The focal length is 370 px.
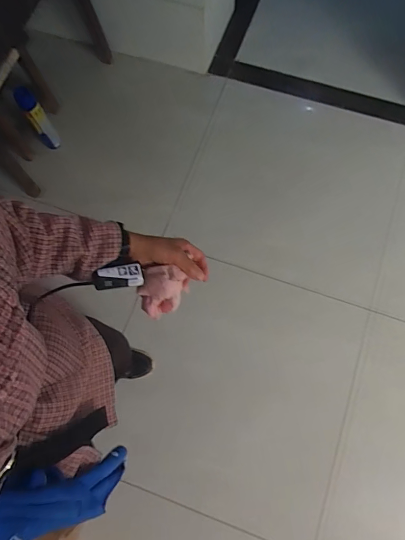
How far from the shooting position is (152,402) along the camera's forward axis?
52.39 inches

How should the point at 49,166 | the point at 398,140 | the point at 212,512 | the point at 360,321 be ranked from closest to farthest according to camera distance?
1. the point at 212,512
2. the point at 360,321
3. the point at 398,140
4. the point at 49,166

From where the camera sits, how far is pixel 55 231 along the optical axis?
19.47 inches

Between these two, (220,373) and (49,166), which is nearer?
(220,373)

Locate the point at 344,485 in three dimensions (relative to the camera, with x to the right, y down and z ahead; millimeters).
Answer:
(451, 686, 1168)

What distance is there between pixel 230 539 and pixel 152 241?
3.528 feet

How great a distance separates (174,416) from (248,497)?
0.354m

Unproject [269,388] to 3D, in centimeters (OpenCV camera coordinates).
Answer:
(24.4, 43.2, 134.0)

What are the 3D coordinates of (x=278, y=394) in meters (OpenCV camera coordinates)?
(0.276, 0.449, 1.329)

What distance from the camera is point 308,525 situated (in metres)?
1.144

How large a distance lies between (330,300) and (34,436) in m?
1.129

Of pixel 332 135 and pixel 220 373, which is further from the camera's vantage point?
pixel 332 135

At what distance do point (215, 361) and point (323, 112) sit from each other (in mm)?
1152

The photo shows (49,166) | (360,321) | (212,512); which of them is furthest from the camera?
(49,166)

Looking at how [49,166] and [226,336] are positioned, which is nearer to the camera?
[226,336]

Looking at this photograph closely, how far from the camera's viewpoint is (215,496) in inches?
47.57

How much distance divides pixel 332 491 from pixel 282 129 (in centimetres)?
143.6

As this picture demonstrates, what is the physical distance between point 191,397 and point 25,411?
110.7cm

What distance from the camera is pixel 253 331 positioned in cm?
138.1

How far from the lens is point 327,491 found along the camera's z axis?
117.5 cm

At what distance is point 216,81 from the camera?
168.5cm

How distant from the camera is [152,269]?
0.584m

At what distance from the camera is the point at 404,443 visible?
3.831ft
